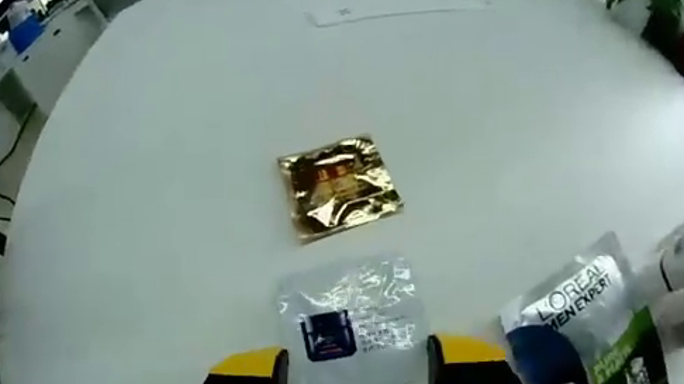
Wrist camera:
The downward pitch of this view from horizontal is 57 deg.
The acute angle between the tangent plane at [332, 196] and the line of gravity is 89 deg.
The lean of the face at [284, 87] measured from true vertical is 90 deg.
